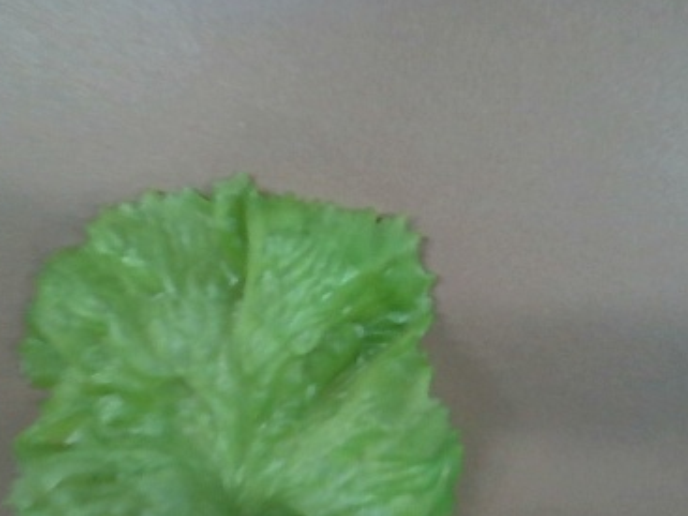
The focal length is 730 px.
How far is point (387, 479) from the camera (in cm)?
18.3
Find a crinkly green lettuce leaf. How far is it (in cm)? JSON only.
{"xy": [240, 449], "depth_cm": 19.0}
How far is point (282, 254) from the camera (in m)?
0.18
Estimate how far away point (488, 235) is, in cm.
18.2
